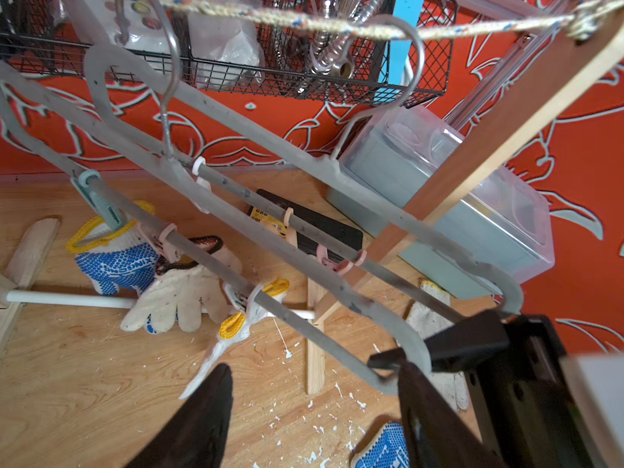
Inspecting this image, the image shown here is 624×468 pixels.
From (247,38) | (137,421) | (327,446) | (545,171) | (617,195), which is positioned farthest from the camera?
(545,171)

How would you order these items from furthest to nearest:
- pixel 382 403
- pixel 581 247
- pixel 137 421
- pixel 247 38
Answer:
pixel 581 247 → pixel 382 403 → pixel 137 421 → pixel 247 38

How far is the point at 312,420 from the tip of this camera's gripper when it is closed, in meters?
0.382

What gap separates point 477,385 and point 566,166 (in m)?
0.611

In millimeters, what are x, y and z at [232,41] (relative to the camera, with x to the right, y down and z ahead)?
(-76, -174, 248)

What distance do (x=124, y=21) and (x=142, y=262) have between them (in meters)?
0.216

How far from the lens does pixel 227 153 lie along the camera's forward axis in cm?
55.6

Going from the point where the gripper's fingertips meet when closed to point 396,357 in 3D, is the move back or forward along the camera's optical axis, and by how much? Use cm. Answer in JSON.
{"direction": "forward", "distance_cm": 7.0}

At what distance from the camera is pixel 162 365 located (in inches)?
14.78

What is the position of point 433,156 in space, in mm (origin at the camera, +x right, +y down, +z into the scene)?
(221, -131, 472)

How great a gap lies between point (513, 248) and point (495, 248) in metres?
0.025

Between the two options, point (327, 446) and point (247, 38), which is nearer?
point (247, 38)

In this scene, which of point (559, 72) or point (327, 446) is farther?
point (327, 446)

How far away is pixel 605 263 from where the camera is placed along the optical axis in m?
0.514

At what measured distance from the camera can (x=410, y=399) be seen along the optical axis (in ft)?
0.279

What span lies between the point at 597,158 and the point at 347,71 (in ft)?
1.839

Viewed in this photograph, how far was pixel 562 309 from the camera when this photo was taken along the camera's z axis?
591 mm

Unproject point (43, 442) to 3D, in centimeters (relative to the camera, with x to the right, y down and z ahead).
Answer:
(-30.7, 22.2, 30.6)

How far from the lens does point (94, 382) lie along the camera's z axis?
13.52 inches

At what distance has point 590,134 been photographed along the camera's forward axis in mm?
508

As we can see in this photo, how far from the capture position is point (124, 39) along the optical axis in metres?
0.224

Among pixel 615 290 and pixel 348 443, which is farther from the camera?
pixel 615 290

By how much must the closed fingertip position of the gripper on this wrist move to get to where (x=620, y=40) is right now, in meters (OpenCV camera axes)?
(0.123, -0.120, 0.006)

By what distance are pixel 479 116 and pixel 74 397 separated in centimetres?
93.9

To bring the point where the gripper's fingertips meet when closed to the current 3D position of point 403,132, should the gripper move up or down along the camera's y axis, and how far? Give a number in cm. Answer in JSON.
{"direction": "up", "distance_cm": 22.0}

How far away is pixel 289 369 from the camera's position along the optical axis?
43.0cm

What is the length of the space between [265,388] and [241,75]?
39.8 centimetres
